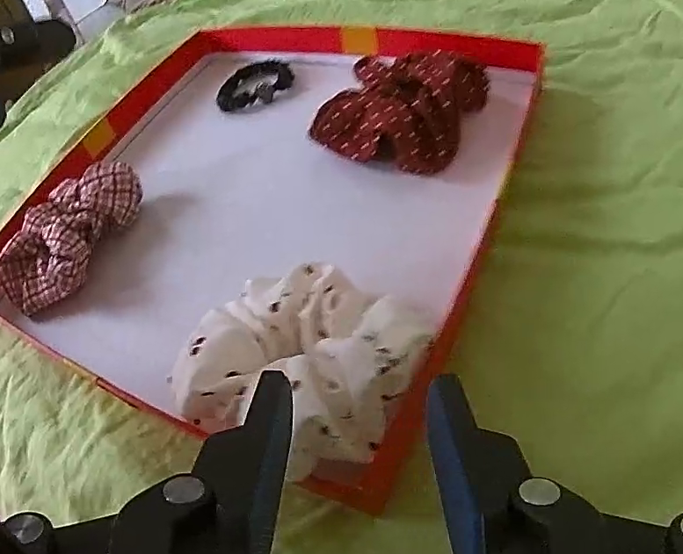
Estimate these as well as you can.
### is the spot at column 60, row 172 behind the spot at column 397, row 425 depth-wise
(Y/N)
Y.

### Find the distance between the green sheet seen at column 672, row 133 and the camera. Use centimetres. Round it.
24 cm.

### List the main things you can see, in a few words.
scrunchies, black hair tie, red-edged box, green cloth, gripper fingers

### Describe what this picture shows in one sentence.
A shallow box with red sides and a white inside holds three fabric scrunchies and a black hair tie, resting on a green cloth with black gripper fingers in front.

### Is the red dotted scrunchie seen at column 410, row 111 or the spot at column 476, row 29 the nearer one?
The red dotted scrunchie seen at column 410, row 111.

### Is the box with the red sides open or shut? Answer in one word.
open

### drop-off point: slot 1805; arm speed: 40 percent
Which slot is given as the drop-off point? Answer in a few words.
slot 1805

